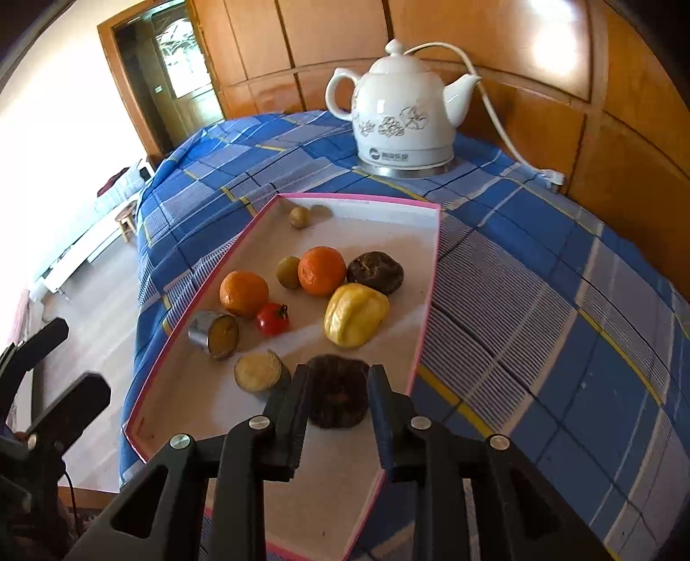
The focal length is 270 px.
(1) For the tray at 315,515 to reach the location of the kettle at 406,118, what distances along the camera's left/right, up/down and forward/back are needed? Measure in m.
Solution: right 0.096, up 0.357, forward 0.133
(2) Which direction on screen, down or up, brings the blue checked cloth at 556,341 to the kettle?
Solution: up
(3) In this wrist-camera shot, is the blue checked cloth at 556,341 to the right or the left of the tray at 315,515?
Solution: right
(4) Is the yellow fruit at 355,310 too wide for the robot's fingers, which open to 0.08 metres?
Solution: no
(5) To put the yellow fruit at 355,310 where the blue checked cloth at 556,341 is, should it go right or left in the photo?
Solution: right
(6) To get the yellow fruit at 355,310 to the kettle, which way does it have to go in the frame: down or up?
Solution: up
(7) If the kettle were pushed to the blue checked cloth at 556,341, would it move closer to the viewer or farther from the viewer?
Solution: closer
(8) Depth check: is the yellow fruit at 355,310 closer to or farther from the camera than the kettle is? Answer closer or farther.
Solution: closer
